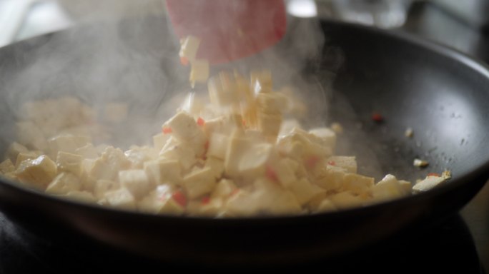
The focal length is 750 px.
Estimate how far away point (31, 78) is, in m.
0.409
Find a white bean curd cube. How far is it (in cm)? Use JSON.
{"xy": [161, 202], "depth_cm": 30.9}
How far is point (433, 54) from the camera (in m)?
0.417
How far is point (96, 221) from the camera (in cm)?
26.2
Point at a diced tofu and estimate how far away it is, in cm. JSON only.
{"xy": [37, 171], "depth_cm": 33.4}
